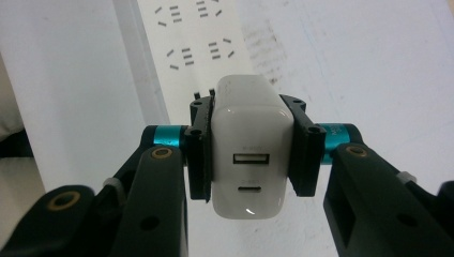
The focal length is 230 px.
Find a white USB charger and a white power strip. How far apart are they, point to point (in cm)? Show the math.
White USB charger: pixel (248, 145), depth ≈ 9.0 cm
White power strip: pixel (182, 36), depth ≈ 21.0 cm
Difference across the image ≈ 10.1 cm
Depth difference = 21.0 - 9.0 = 12.0 cm
Distance = √(difference across the image² + depth difference²) = √(10.1² + 12.0²) = 15.7 cm
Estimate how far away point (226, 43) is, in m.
0.21
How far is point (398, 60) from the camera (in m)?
0.28
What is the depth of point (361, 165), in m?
0.07
